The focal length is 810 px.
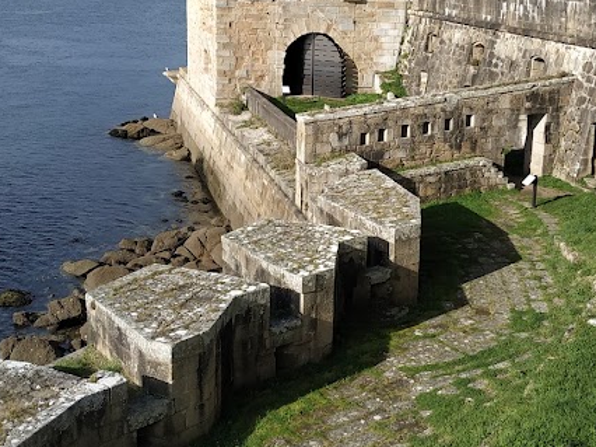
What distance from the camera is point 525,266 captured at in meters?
11.5

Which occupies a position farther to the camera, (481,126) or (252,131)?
(252,131)

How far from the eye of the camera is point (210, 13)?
21941mm

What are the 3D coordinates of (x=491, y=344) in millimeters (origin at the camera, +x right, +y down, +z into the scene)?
(2246, 1376, 9431)

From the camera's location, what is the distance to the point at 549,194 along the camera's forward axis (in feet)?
47.6

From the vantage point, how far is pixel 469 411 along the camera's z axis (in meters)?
7.78

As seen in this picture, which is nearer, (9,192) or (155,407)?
(155,407)

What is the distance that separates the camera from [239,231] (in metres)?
10.0

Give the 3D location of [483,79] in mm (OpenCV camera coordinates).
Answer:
(4362, -3389, 18582)

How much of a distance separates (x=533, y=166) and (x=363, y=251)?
6963mm

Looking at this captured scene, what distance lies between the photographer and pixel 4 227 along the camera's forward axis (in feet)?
70.6

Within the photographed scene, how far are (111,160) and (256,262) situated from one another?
64.2 ft

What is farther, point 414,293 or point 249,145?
point 249,145

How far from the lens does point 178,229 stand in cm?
2132

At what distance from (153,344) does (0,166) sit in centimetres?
2134

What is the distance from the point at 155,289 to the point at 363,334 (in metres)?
2.78

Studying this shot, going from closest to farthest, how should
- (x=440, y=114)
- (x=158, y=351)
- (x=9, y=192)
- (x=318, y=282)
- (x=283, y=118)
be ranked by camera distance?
(x=158, y=351)
(x=318, y=282)
(x=440, y=114)
(x=283, y=118)
(x=9, y=192)

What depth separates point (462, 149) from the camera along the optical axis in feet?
49.2

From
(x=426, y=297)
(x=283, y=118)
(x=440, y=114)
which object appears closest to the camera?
(x=426, y=297)

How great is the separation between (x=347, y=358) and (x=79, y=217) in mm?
14761

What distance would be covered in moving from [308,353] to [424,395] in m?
1.45

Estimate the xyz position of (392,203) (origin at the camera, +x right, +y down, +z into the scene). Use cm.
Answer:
(130, -28, 1104)

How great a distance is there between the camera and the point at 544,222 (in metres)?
13.1
